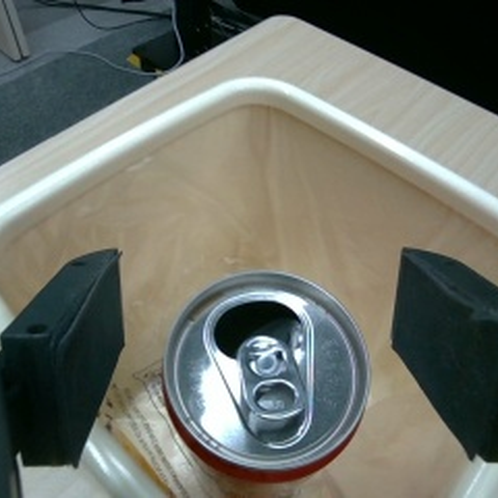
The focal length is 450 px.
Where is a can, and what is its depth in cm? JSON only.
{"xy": [266, 360], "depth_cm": 9.8}
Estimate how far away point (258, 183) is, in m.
0.242
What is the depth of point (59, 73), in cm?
149.8
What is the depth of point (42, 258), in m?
0.166
